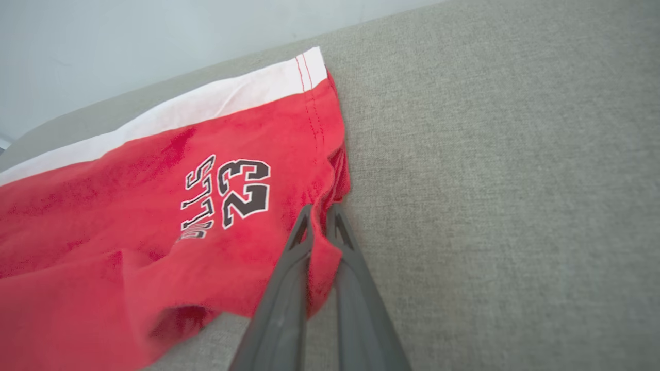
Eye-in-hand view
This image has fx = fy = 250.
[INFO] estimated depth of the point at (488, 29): 153 millimetres.
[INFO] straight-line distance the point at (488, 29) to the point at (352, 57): 87 millimetres.
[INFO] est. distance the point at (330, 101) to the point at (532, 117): 101 millimetres.
